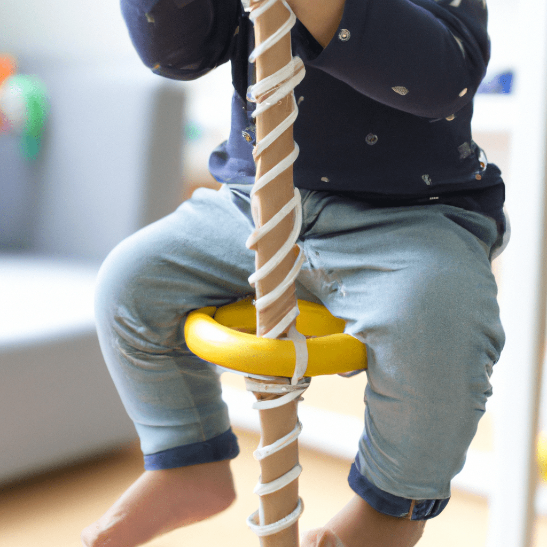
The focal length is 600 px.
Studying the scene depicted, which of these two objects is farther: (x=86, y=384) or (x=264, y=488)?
(x=86, y=384)

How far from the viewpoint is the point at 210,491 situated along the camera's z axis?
60cm

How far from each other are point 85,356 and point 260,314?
0.71m

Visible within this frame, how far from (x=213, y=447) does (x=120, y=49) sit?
4.30 feet

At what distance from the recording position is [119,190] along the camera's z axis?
1.14 m

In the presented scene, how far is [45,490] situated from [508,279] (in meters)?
0.79

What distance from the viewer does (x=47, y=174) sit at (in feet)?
4.26

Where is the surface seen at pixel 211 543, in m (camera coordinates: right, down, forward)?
(-0.09, 0.39, 0.86)

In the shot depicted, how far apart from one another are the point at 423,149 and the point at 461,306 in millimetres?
158

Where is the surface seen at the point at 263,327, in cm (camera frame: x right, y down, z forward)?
(-1, 3, 38)

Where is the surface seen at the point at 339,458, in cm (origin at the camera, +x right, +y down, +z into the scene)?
(13, 36, 116)

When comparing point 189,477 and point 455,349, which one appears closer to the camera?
point 455,349

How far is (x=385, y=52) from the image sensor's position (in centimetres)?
41

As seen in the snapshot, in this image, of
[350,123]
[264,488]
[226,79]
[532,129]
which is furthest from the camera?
[226,79]

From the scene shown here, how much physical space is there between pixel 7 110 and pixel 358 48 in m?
1.10

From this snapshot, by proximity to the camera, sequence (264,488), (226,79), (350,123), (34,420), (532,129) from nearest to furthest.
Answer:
1. (264,488)
2. (350,123)
3. (532,129)
4. (34,420)
5. (226,79)

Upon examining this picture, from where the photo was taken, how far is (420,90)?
1.41ft

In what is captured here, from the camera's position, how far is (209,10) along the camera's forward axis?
1.72ft

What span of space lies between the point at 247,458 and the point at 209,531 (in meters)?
0.25

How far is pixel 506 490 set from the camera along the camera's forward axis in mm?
762

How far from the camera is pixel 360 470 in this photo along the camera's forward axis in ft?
1.57

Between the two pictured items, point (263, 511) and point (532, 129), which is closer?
point (263, 511)

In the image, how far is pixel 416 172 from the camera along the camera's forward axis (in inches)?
20.2
